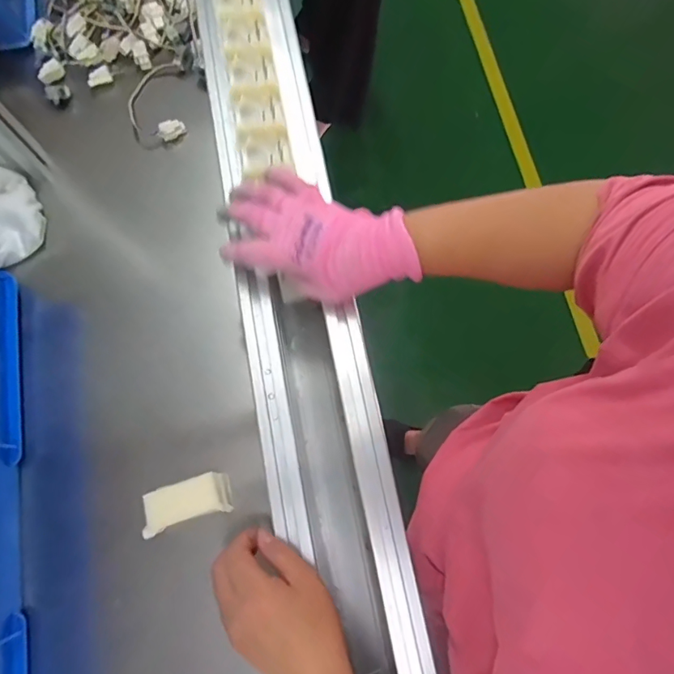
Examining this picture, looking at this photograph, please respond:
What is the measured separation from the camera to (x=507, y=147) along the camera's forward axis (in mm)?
1666

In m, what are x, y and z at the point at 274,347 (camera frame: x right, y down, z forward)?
(-0.057, 0.009, 0.434)

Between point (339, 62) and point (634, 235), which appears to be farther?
point (339, 62)

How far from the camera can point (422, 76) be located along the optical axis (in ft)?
5.668

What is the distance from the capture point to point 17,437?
512 mm

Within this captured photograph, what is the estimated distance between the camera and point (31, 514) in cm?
53.1

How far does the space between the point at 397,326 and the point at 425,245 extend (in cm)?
75.5

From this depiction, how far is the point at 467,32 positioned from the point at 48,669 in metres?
1.986

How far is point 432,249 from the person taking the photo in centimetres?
39.3

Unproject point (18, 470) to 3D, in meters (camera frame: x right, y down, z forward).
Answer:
(-0.348, 0.145, 0.522)

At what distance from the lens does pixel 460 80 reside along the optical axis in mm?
1680

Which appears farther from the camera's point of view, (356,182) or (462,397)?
(356,182)

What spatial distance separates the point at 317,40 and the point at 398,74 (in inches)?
17.63

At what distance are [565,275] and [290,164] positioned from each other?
27.8 centimetres

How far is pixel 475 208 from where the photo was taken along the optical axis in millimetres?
391

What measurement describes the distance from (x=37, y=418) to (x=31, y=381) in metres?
0.046

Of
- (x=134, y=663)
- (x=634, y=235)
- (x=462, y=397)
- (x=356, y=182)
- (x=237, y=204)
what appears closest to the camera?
(x=634, y=235)

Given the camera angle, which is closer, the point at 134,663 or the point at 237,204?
the point at 237,204

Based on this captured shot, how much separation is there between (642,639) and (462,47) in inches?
74.38

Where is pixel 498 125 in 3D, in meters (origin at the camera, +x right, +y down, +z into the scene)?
(0.557, -0.727, 1.649)

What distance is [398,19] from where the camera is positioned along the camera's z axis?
6.498ft

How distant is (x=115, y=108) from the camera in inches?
27.61

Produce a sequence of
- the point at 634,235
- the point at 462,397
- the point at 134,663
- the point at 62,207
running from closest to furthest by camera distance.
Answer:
the point at 634,235
the point at 134,663
the point at 62,207
the point at 462,397
